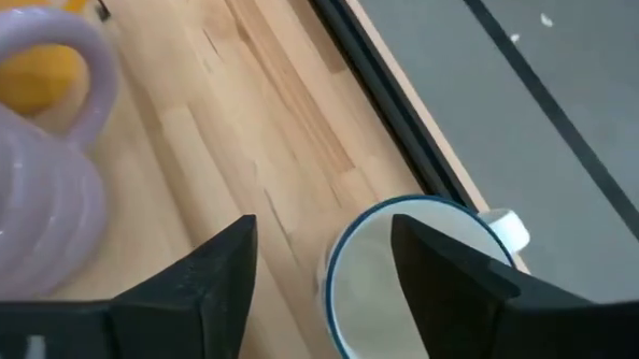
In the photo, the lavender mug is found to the left of the gripper.
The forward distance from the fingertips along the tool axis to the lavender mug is twenty-five millimetres.
